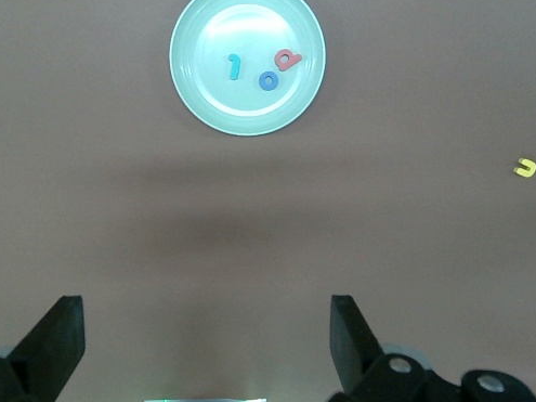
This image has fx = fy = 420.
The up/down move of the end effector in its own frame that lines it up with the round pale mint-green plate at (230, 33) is 18 centimeters up.
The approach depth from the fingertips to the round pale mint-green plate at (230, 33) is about 40 centimeters.
